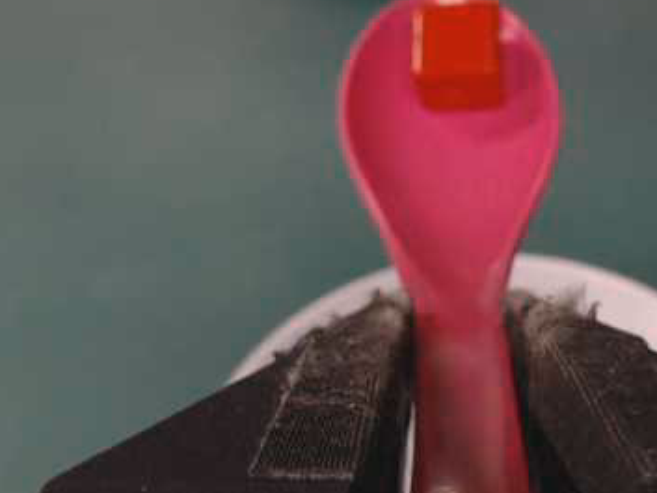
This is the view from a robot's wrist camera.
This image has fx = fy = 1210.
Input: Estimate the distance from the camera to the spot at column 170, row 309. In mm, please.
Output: approximately 432mm
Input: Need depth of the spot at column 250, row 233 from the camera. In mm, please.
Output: approximately 454mm
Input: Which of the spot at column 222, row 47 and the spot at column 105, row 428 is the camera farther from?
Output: the spot at column 222, row 47
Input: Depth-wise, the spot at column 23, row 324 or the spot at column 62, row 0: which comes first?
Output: the spot at column 23, row 324
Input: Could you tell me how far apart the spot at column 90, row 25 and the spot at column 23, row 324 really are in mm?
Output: approximately 172mm
